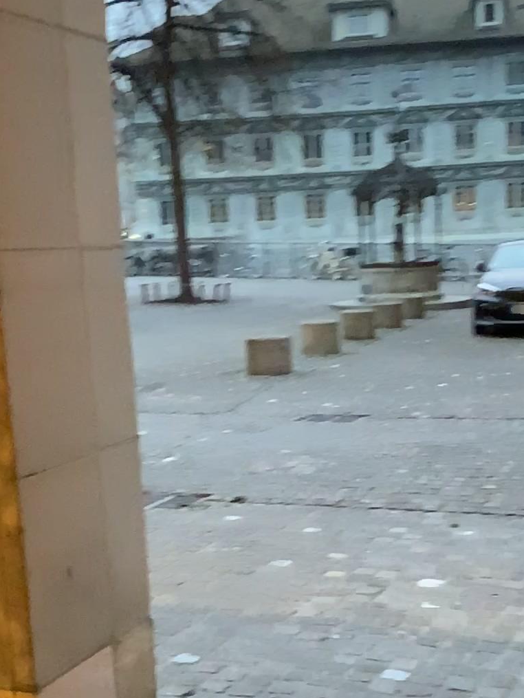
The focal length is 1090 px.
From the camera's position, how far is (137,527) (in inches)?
105

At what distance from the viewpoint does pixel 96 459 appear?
246 centimetres

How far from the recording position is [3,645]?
2.25m

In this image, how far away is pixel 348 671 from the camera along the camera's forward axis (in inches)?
133

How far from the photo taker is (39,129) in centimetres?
230

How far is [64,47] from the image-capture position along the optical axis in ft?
7.66

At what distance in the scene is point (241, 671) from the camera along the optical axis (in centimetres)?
344

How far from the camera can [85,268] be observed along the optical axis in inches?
94.2
